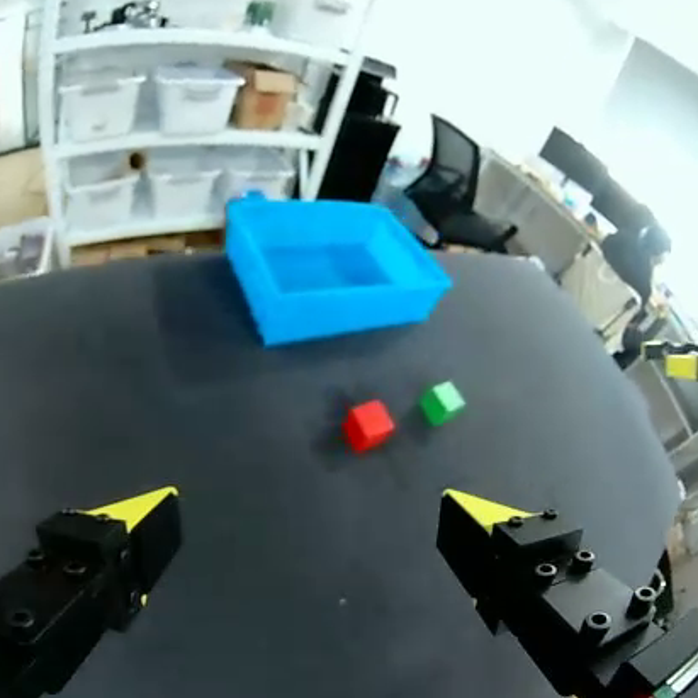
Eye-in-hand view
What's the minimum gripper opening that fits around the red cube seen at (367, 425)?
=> 0.042 m
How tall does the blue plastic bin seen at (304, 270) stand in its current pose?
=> 0.068 m
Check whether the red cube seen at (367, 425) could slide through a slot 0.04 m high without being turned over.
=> Yes
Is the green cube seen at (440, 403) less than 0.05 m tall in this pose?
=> Yes
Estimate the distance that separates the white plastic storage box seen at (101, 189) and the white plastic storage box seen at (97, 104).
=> 0.352 m
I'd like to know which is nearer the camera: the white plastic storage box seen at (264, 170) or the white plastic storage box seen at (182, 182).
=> The white plastic storage box seen at (182, 182)
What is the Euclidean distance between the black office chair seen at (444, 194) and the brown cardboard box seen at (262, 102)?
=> 0.945 m
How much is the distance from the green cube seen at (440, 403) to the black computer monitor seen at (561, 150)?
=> 3.162 m
